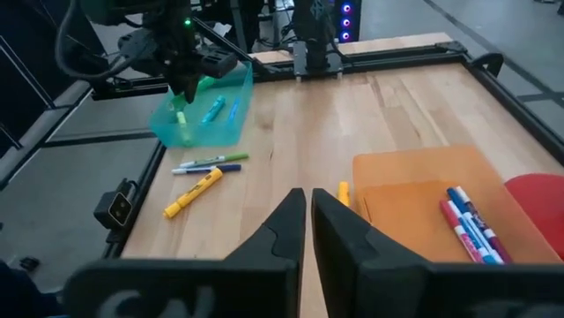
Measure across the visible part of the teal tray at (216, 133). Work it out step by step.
True span ≈ 23.2 cm
Opposite edges: (156, 135), (251, 98)
Span in pixels = sqrt((251 - 156)^2 + (135 - 98)^2) = 102 px
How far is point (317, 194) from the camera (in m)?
0.099
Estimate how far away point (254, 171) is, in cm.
54.3
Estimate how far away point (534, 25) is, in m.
2.717
